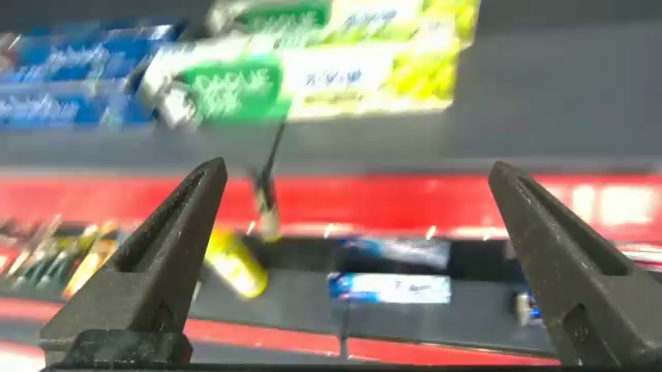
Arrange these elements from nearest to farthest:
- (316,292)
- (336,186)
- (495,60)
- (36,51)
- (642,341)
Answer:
1. (642,341)
2. (336,186)
3. (495,60)
4. (36,51)
5. (316,292)

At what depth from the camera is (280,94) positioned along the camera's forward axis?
247 mm

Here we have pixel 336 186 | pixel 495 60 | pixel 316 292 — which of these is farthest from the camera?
pixel 316 292

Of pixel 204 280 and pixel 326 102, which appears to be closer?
pixel 326 102

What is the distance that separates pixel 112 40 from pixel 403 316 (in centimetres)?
54.6

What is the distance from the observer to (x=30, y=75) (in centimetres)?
29.4

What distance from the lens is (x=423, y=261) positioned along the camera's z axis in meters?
0.607

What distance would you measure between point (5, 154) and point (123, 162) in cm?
12.6

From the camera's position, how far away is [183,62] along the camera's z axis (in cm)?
24.5

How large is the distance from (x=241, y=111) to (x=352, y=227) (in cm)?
12.6

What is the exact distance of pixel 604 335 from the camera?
0.236 ft

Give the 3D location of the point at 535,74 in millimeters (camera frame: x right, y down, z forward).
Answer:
(150, -84, 250)

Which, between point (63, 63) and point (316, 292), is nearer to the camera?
point (63, 63)

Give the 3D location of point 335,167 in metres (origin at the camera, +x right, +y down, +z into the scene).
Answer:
(0.002, -0.013, 0.218)

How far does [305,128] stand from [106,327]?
201 mm

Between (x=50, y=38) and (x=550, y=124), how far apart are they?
464 millimetres

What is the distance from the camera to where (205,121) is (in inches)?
11.01

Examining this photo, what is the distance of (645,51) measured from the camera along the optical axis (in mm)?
248

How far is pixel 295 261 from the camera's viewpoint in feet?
2.151

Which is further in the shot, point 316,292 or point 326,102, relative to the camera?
point 316,292

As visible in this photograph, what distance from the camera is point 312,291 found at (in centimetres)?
61.4

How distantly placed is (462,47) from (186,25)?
10.19 inches

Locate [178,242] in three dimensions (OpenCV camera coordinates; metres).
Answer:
(-0.041, 0.014, 0.089)
